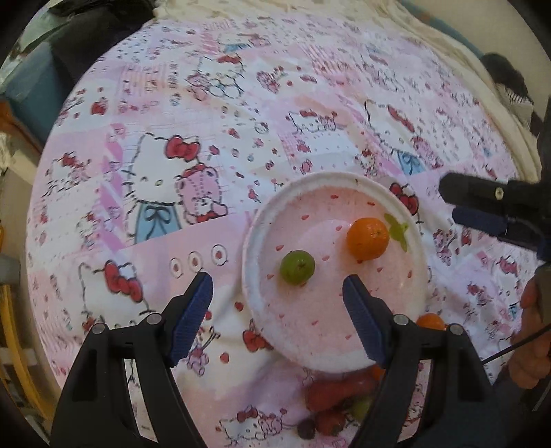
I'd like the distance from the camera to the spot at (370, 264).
21.3 cm
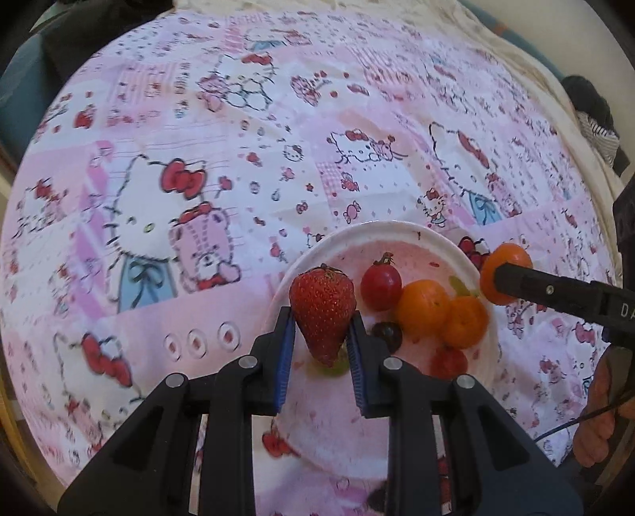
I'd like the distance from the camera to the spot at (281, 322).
10.4 cm
